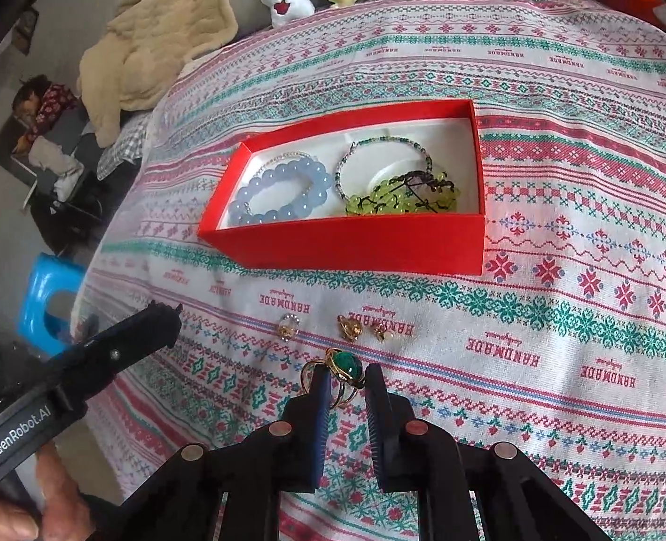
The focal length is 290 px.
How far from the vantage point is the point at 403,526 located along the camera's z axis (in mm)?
96

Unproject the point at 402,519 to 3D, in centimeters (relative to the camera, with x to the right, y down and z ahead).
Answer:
(3.2, 11.8, 9.8)

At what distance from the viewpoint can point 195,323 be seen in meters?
0.222

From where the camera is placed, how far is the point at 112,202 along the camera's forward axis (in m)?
1.228

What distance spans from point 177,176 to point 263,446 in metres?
0.376

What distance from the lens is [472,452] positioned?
0.203ft

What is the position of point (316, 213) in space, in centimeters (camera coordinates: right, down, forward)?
(-1.0, -3.3, 16.7)

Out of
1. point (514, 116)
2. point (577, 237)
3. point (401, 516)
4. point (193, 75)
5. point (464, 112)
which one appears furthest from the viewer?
point (193, 75)

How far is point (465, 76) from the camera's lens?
0.209 metres

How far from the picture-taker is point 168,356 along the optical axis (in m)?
0.223

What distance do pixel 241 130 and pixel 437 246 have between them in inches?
10.69

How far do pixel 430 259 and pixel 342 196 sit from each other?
0.062m

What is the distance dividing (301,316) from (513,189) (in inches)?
6.34

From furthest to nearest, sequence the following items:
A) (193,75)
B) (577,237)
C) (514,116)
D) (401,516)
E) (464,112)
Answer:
(193,75) > (514,116) > (464,112) > (577,237) > (401,516)

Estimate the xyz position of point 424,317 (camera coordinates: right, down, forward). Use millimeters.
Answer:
(48, 24, 146)

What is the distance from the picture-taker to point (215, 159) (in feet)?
0.997

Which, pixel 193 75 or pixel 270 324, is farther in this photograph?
pixel 193 75

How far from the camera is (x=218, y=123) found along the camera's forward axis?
33.1 cm

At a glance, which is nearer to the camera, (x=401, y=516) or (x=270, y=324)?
(x=401, y=516)

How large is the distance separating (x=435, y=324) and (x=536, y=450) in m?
0.088

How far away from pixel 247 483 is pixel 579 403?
0.152 metres

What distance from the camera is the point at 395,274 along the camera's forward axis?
16.6 centimetres

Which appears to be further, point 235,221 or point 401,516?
point 235,221
